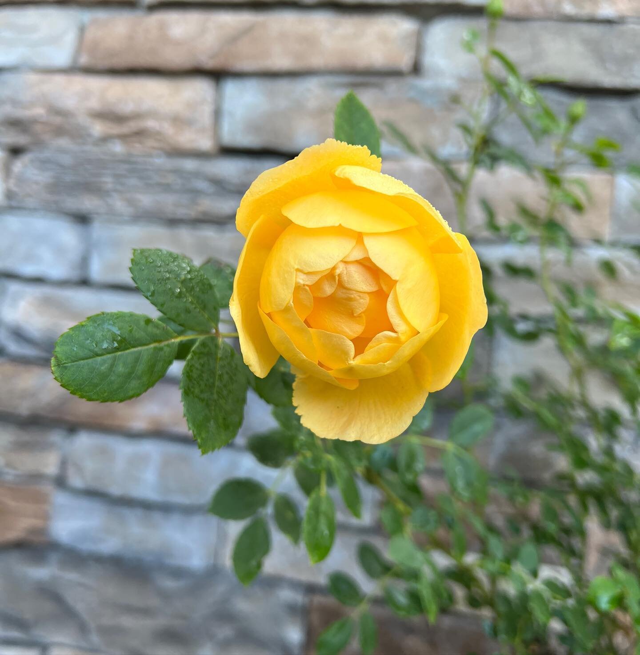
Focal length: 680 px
(1) Is the beige brick at [250, 42] or the green leaf at [114, 356] the nearer one?
Solution: green leaf
(2) Quick one: is the green leaf at [114, 356] under 6 cm wide?
Solution: yes
(3) Would you mind estimating how wide the rose bloom at [353, 291] is, in cm?
Solution: 7.8
(4) Estimate the actual length of the outer rose petal at [251, 297]. (Unit: cm)
Solution: 4.8
